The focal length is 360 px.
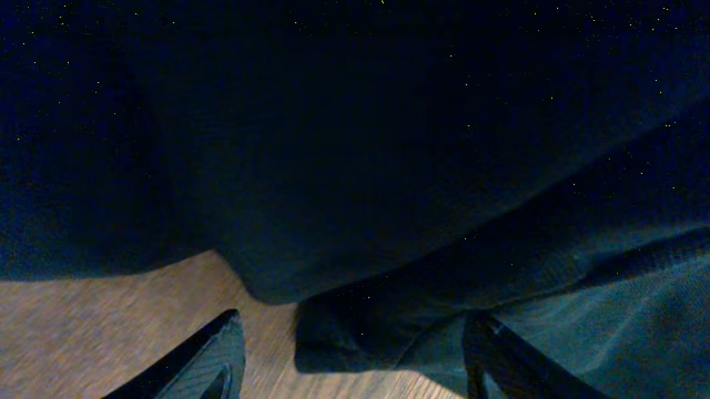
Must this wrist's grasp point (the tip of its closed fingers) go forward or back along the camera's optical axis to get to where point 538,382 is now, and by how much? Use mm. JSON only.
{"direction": "back", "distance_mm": 37}

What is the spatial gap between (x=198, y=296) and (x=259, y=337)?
0.100 ft

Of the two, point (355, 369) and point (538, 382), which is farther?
point (355, 369)

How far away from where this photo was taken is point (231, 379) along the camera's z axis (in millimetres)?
86

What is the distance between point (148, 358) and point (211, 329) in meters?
0.086

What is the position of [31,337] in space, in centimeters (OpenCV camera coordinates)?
(-12.4, 5.2, 13.6)

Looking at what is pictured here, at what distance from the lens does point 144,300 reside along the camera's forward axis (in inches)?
5.73

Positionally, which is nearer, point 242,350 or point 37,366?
point 242,350

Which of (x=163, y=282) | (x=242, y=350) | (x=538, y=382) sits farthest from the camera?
(x=163, y=282)

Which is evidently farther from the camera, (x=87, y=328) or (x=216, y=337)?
(x=87, y=328)

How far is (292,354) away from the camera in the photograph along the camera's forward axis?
150 millimetres

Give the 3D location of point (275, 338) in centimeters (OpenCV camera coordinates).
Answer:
(-3.4, 5.8, 15.0)

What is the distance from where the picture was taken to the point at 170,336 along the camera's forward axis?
144 millimetres

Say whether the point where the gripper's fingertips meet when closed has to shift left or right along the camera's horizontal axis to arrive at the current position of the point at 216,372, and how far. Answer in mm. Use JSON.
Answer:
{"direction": "left", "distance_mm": 29}

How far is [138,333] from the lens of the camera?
5.60 inches

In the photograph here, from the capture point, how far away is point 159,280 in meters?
0.148

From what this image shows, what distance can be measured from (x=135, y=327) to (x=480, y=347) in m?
0.133

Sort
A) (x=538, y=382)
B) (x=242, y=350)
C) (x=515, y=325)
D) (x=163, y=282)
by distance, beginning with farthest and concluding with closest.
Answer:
(x=163, y=282)
(x=515, y=325)
(x=242, y=350)
(x=538, y=382)

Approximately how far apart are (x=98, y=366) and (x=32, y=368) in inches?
0.87

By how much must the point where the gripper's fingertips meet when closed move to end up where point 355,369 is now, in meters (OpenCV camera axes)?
(0.001, 0.034, 0.048)

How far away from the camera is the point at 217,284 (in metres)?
0.152

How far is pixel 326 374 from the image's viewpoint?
0.149 meters

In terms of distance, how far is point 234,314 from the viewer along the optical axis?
0.090m

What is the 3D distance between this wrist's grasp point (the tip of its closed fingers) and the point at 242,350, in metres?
0.030

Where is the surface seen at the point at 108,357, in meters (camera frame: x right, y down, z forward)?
(-0.096, 0.061, 0.139)
